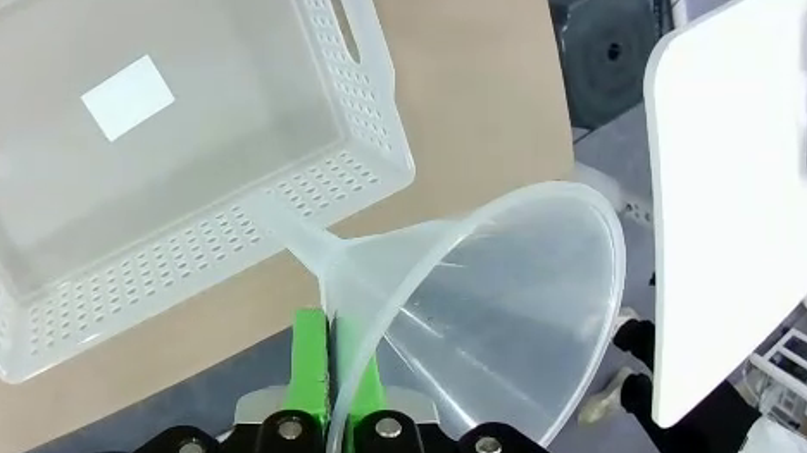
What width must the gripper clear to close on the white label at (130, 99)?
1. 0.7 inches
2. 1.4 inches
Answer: 2.
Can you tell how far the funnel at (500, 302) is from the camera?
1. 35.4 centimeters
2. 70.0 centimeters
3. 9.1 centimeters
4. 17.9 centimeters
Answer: 4.
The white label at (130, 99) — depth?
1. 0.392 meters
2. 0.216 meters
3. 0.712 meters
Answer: 1.
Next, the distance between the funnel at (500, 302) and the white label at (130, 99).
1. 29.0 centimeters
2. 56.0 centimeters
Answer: 1.
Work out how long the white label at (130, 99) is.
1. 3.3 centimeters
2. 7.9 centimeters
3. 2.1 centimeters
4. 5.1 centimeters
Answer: 4.
